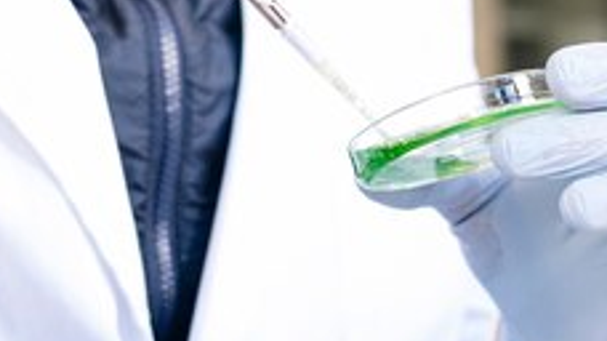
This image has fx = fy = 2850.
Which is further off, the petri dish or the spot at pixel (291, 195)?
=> The spot at pixel (291, 195).
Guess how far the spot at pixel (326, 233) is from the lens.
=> Approx. 1.31 m.
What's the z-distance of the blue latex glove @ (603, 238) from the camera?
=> Approx. 1.18 m.
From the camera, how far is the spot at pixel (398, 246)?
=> Approx. 1.35 m.
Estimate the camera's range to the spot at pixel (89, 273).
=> Approx. 1.20 m.
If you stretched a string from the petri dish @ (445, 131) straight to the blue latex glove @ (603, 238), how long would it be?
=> Approx. 0.11 m.
